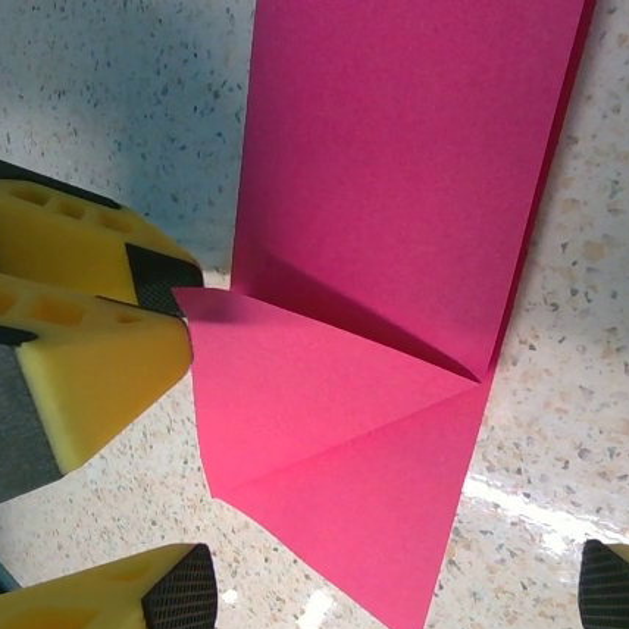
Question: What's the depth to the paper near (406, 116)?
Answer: 13.5cm.

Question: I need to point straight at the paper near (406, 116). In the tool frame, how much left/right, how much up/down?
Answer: 0.2cm right / 6.3cm up.

